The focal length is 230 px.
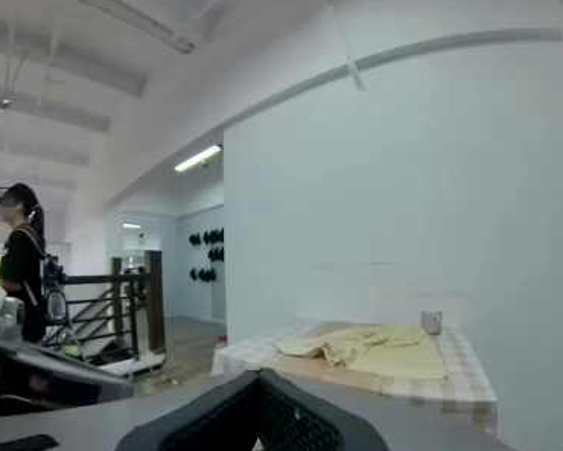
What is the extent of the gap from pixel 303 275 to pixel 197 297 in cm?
390.1

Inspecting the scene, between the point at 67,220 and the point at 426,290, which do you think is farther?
the point at 67,220

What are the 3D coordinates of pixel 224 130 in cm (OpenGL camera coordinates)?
(-43.5, 76.0, -174.7)

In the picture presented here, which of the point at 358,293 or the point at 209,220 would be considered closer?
the point at 358,293

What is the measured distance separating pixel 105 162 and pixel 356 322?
175.57 inches

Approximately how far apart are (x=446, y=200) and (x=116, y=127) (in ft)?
14.93

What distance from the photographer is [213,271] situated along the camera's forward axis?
166.12 inches

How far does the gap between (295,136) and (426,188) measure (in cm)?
77.4

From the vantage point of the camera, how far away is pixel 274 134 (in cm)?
145.7

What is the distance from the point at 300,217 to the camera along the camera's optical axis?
1.28 metres

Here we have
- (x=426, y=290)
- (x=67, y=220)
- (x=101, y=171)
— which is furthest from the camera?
(x=67, y=220)

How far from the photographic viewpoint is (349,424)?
5.7 cm

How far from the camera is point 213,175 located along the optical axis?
14.018ft

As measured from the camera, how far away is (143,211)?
14.030 feet

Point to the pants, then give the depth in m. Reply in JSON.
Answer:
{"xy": [364, 348], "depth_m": 0.671}

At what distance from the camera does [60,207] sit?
399.4 centimetres

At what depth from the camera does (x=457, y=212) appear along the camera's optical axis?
2.877 feet

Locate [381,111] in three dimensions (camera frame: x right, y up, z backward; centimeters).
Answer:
(51.0, 58.4, -110.9)

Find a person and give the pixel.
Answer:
(20, 273)
